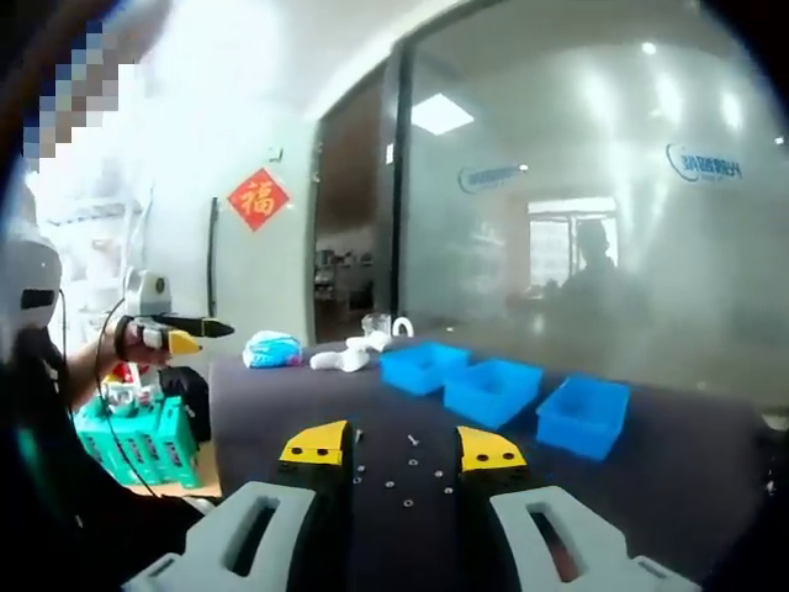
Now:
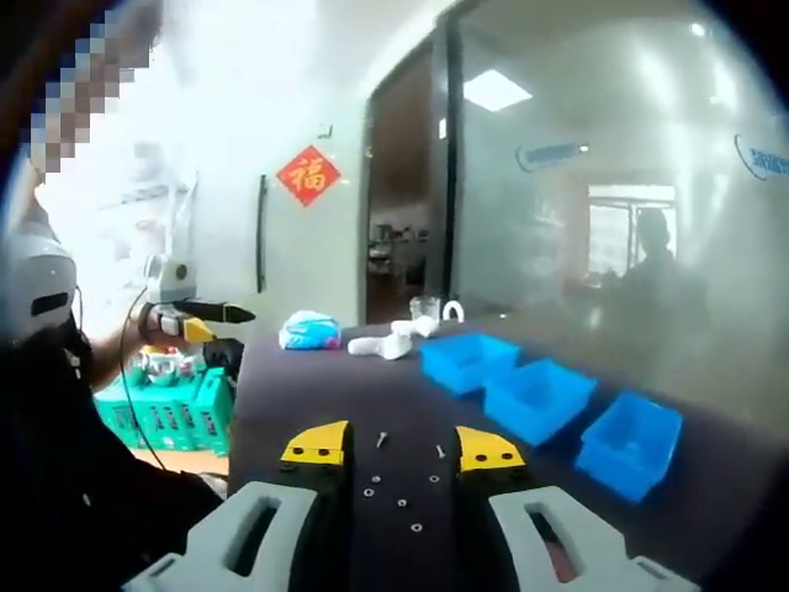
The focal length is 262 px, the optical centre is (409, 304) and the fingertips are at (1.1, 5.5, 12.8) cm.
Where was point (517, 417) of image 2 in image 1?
[477, 407]
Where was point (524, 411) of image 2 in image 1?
[483, 401]
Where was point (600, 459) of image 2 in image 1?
[557, 428]
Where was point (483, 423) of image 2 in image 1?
[447, 415]
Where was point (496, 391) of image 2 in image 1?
[455, 388]
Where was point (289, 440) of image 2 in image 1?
[286, 441]
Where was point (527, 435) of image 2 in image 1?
[488, 421]
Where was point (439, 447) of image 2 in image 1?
[410, 437]
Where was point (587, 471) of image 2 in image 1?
[546, 441]
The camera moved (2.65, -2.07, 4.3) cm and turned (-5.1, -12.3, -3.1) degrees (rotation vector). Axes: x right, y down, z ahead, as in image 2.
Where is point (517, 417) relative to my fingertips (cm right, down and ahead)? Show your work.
Same point in image 1: (477, 407)
Lens distortion: too large to triangulate
Depth: about 29.7 cm
Right of the camera: about 14.0 cm
Down from the camera: about 14.6 cm
Offset = (right, down, depth) - fingertips = (14.0, 14.6, 29.7) - (1.1, 5.5, 12.8) = (12.9, 9.1, 16.9) cm
Between the fingers? no
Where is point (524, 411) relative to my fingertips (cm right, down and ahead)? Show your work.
Same point in image 1: (483, 401)
Lens distortion: too large to triangulate
Depth: about 28.5 cm
Right of the camera: about 14.4 cm
Down from the camera: about 13.3 cm
Offset = (right, down, depth) - fingertips = (14.4, 13.3, 28.5) - (1.1, 5.5, 12.8) = (13.3, 7.8, 15.7) cm
Between the fingers? no
